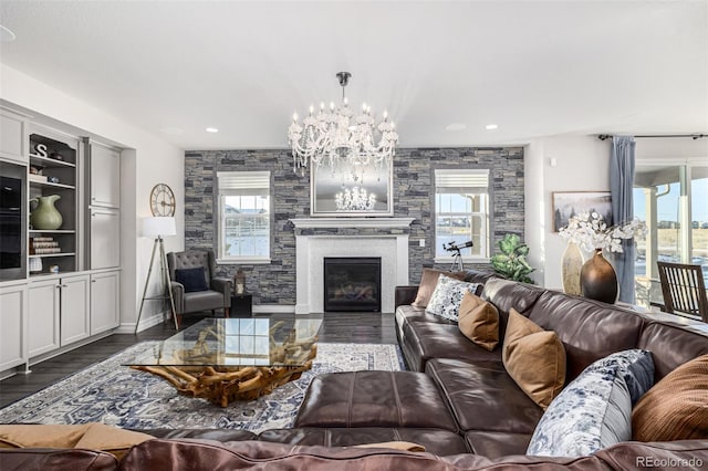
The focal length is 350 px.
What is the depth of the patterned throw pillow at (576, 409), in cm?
90.2
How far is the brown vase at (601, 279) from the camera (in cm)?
214.6
